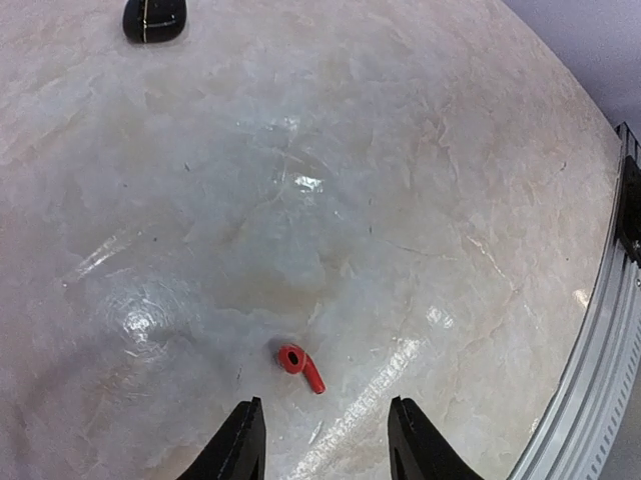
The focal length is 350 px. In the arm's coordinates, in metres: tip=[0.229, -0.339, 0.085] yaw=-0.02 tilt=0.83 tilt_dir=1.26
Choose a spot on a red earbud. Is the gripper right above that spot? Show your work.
Red earbud: at (294, 360)
Where the gripper would land: (277, 390)
Gap right in the picture ≈ 0.008 m
Gap up in the picture ≈ 0.015 m
Picture right, in the arm's axes = (cos(yaw), sin(yaw)) = (cos(-0.02), sin(-0.02)) = (1.000, -0.020)
Picture up, in the arm's axes = (-sin(yaw), cos(yaw)) = (0.020, 1.000)
Move = gap right · picture right + gap up · picture up = 0.008 · (1.000, -0.020) + 0.015 · (0.020, 1.000) = (0.008, 0.015) m
Goal = tip + move = (0.229, -0.339) + (0.008, 0.015) = (0.237, -0.324) m
Length of the move = √(0.008² + 0.015²) = 0.017 m
Lined up (within 0.02 m)? 0.017 < 0.02, so yes
